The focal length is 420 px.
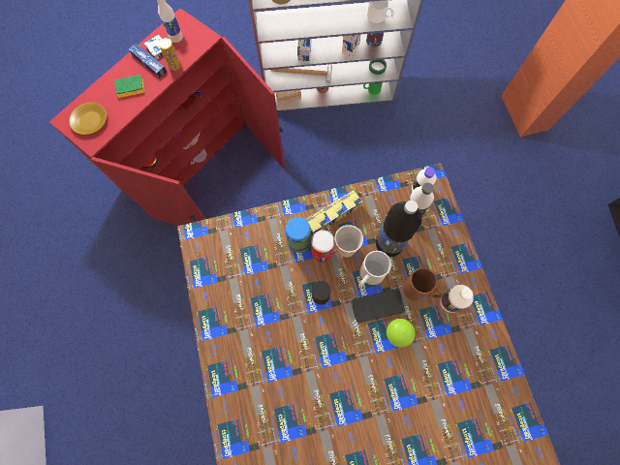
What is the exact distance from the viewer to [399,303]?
1.248 metres

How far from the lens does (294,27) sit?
202.2cm

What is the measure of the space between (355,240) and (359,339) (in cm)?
29.2

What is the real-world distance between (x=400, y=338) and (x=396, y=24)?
1.557 metres

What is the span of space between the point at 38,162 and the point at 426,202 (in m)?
2.312

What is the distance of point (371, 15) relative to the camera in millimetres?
1995

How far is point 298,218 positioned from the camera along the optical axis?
120.2cm

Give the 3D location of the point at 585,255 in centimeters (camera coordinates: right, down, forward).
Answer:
(146.7, 12.1, 225.0)

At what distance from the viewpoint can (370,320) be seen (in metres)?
1.236

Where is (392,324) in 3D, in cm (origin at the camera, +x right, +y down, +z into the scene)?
(23.2, 25.6, 118.2)

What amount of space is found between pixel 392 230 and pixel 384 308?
0.897 feet

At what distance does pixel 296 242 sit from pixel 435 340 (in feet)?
1.610

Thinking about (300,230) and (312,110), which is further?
(312,110)

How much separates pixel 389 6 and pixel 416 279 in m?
1.470

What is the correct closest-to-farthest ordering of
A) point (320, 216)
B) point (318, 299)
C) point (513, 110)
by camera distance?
point (318, 299), point (320, 216), point (513, 110)

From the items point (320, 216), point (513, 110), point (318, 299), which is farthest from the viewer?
point (513, 110)

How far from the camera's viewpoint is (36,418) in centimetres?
197.0

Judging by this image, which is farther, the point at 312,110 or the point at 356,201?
the point at 312,110

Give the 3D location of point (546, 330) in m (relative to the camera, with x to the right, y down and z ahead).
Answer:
(1.193, 0.495, 2.129)

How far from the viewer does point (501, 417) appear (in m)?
1.157

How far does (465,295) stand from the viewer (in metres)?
1.121

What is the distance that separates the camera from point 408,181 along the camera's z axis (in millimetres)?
1381

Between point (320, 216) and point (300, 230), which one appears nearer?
point (300, 230)
